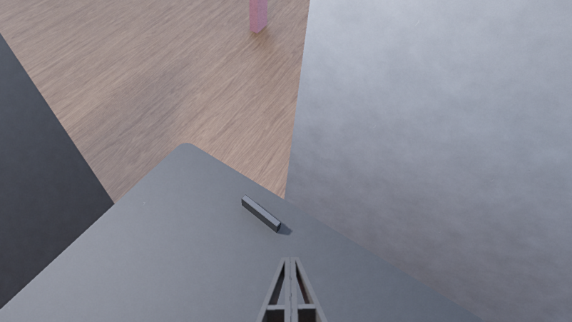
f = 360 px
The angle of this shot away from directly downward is 35 deg.
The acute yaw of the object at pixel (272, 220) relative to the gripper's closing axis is 40 deg.
